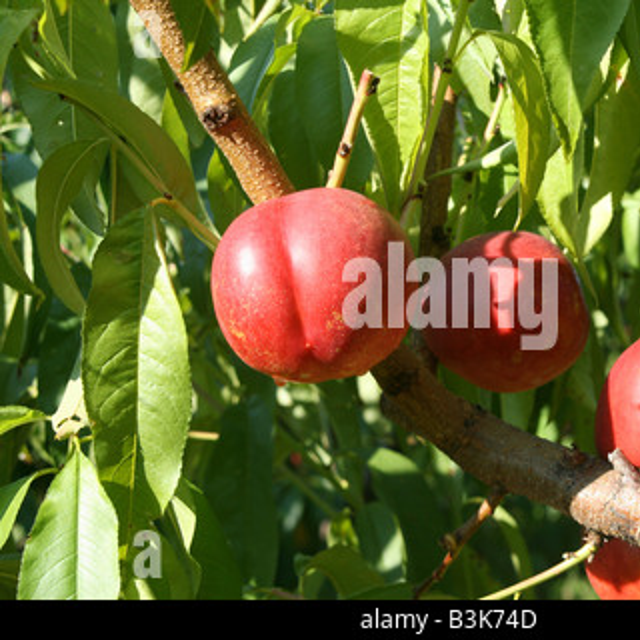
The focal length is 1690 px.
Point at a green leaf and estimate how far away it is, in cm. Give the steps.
Pixel: (135, 367)
Opposite edges: (131, 215), (143, 515)
Apparent size = sqrt((143 - 131)^2 + (515 - 215)^2) = 300 px
True size: about 11.1 cm
Depth = focal length * true size / apparent size = 1690 * 11.1 / 300 = 62.5 cm
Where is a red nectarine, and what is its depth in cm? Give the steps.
Pixel: (307, 285)
Opposite edges: (267, 373), (351, 191)
Apparent size = sqrt((351 - 267)^2 + (373 - 191)^2) = 200 px
True size: about 7.2 cm
Depth = focal length * true size / apparent size = 1690 * 7.2 / 200 = 60.8 cm
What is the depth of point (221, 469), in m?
0.931
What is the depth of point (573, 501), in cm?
65.6
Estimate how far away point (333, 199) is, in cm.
61.4
